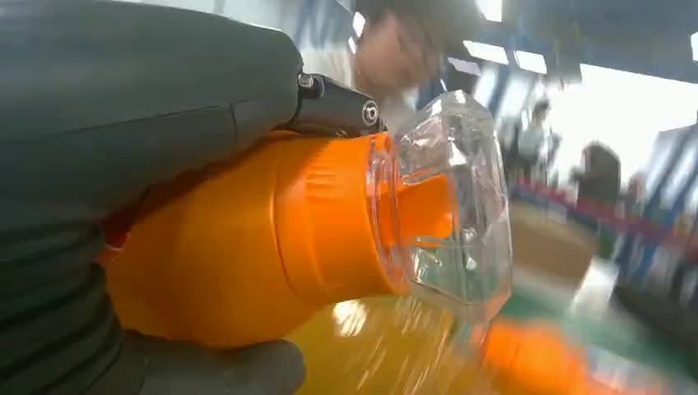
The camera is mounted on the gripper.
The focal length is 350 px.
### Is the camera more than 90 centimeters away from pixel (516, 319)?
no

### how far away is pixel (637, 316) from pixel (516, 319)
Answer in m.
0.443 meters

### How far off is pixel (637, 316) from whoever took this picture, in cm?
79.8 centimeters

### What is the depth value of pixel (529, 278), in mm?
819 millimeters

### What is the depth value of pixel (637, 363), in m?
0.574 meters

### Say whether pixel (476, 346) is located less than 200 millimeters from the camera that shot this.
no

